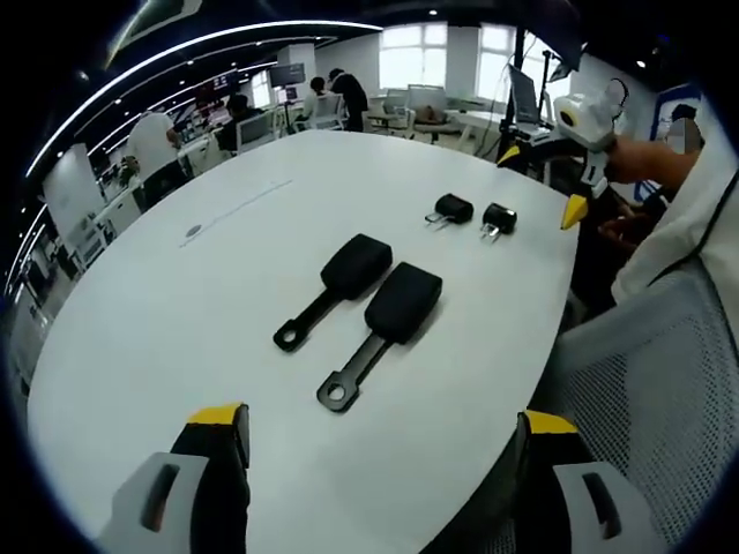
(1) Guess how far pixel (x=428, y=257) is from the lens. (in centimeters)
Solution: 29.1 centimetres
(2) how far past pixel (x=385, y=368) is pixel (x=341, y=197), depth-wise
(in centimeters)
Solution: 19.6 centimetres
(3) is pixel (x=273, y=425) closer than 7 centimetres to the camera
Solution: Nope
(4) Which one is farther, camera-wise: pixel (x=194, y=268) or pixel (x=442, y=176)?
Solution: Pixel (x=442, y=176)
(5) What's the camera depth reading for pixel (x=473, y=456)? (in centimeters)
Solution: 14.6 centimetres
